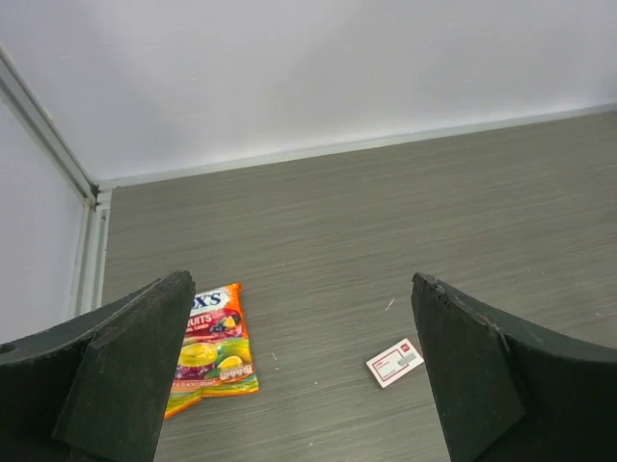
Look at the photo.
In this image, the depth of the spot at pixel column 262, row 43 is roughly 57.6 cm.
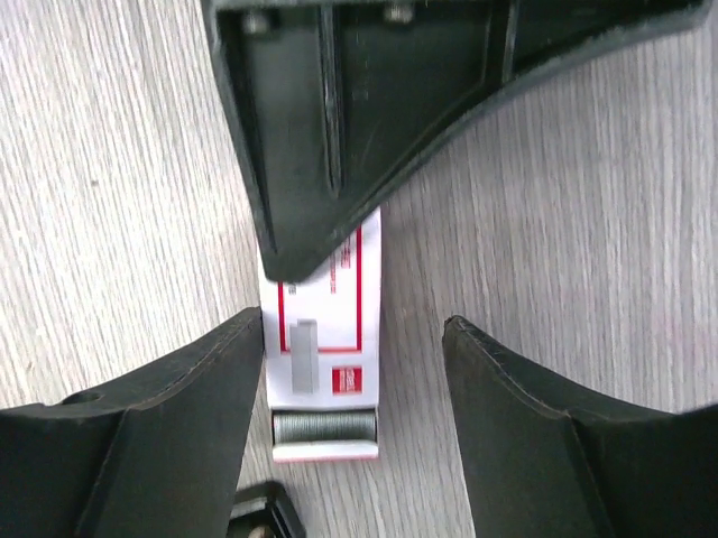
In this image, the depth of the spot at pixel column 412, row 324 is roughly 15.8 cm.
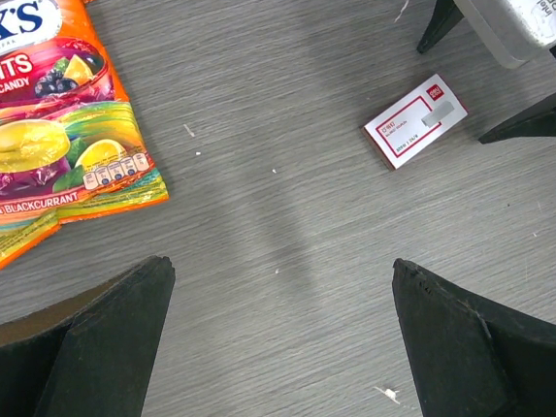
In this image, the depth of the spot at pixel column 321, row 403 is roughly 27.5 cm.
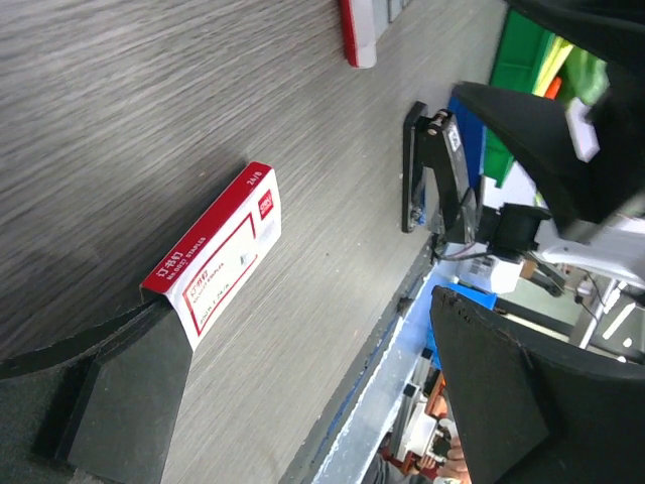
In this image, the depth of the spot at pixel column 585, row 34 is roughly 18.6 cm.
